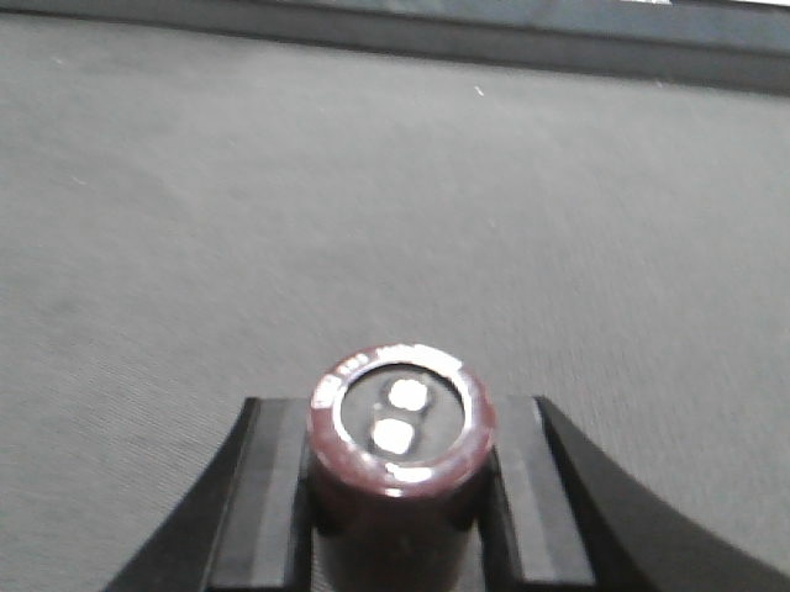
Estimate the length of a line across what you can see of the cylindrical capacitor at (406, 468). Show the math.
True size ≈ 2.7 cm
Edge pixels: (310, 468), (485, 468)
Size in the image = 485 - 310 = 175 px
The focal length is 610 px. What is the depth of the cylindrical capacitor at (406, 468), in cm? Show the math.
Distance = focal length * true size / size in the image = 610 * 2.7 / 175 = 9.4 cm
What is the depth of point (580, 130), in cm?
53.8
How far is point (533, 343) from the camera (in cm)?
28.6
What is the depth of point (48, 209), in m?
0.34
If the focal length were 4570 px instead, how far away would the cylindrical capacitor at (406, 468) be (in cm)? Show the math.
Distance = focal length * true size / size in the image = 4570 * 2.7 / 175 = 70.5 cm
